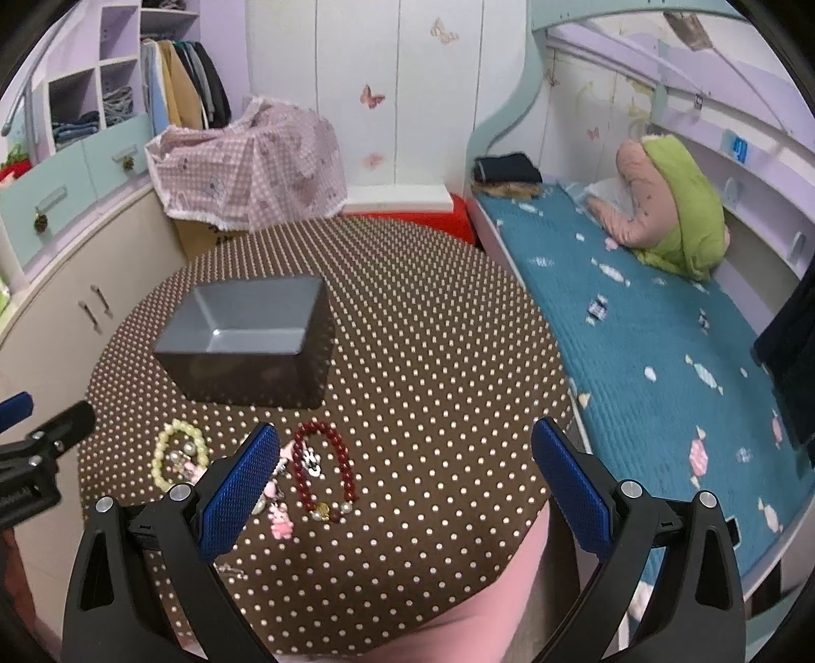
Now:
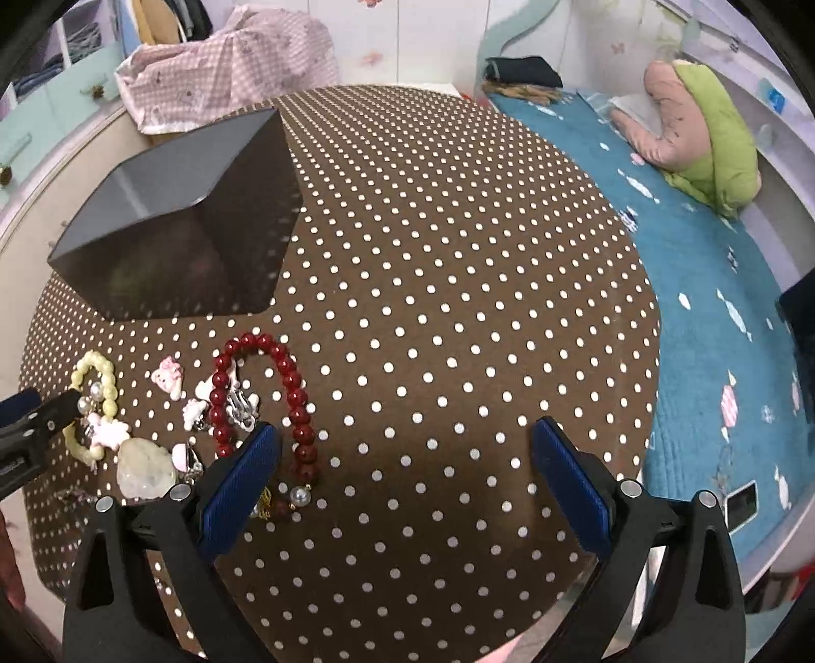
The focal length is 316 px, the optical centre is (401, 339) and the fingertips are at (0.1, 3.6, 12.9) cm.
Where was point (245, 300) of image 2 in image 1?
[306, 400]
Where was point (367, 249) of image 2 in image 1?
[379, 372]
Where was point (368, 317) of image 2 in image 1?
[382, 415]
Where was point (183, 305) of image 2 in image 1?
[258, 398]
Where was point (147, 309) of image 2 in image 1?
[227, 397]
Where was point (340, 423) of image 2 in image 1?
[368, 471]
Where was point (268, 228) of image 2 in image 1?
[317, 353]
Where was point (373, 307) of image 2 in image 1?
[385, 409]
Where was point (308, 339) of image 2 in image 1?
[348, 426]
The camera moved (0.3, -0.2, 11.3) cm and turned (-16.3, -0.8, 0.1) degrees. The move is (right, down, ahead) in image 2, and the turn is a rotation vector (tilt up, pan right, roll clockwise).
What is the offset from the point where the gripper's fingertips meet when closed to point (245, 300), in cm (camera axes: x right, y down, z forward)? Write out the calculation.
Match in image 1: (306, 400)
Lens distortion: too large to triangulate
Estimated depth ≈ 13.5 cm
Right of the camera ≈ -7.3 cm
Down from the camera ≈ -1.8 cm
Offset = (right, down, depth) - fingertips = (-7.3, -1.8, 13.5) - (0.1, 3.6, 12.9) = (-7.4, -5.4, 0.6) cm
Between the fingers? no
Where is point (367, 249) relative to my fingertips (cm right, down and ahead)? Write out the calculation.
Match in image 1: (379, 372)
Lens distortion: too large to triangulate
Estimated depth ≈ 16.2 cm
Right of the camera ≈ -1.8 cm
Down from the camera ≈ -4.8 cm
Offset = (right, down, depth) - fingertips = (-1.8, -4.8, 16.2) - (0.1, 3.6, 12.9) = (-1.9, -8.4, 3.3) cm
Between the fingers? no
